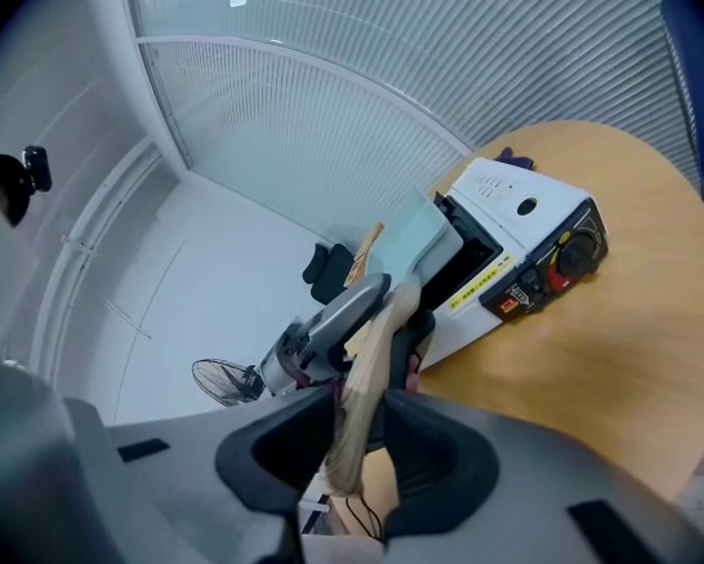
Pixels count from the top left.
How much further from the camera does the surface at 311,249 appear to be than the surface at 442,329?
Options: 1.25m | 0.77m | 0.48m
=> 1.25m
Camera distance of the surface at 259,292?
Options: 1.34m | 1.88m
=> 1.34m
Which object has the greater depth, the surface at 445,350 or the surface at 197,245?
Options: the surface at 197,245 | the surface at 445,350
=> the surface at 197,245
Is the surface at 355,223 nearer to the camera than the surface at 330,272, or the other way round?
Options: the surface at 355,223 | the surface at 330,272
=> the surface at 355,223
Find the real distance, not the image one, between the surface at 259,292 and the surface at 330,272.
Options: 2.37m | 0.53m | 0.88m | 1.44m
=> 0.53m
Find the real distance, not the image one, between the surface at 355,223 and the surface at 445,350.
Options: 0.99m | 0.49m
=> 0.99m
